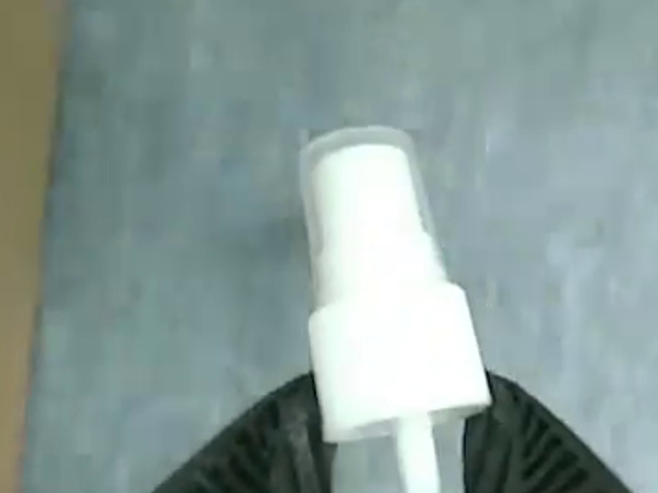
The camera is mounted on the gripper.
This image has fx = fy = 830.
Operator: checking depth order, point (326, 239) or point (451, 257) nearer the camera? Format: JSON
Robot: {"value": "point (326, 239)"}
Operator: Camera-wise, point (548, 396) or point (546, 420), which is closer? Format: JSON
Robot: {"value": "point (546, 420)"}
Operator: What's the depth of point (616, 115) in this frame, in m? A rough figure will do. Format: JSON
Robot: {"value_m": 0.15}
